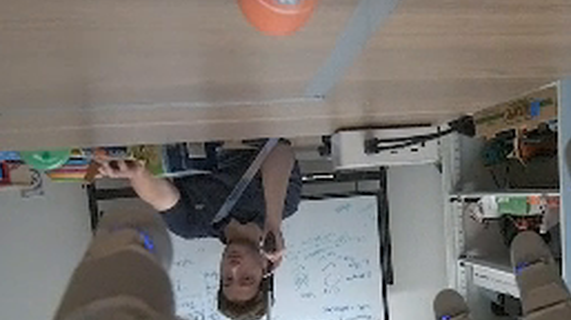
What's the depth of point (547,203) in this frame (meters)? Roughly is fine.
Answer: 1.68
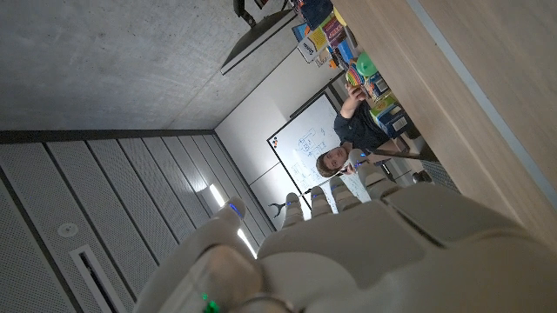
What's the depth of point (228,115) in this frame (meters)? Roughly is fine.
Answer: 2.60
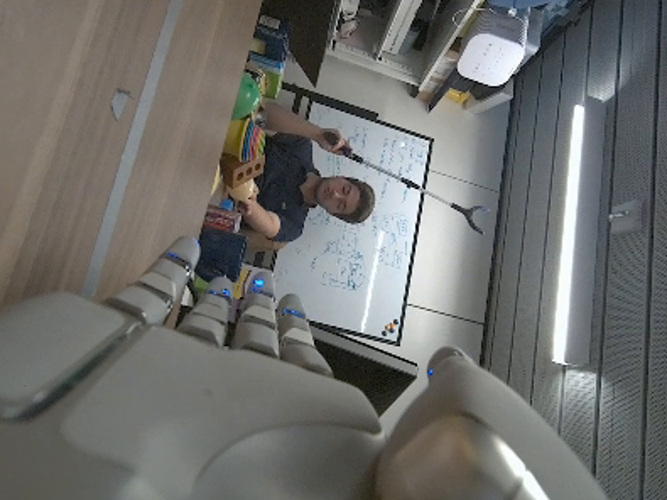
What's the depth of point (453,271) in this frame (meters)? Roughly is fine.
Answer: 2.48
